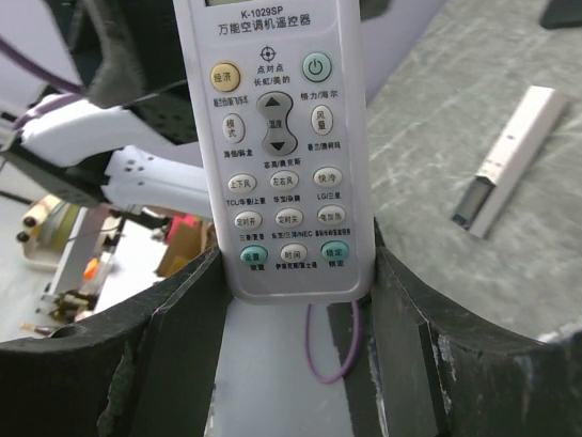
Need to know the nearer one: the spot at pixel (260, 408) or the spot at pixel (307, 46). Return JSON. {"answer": "spot at pixel (307, 46)"}
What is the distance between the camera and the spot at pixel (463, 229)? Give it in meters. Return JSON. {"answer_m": 0.430}
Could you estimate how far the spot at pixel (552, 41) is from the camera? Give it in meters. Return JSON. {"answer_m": 0.409}
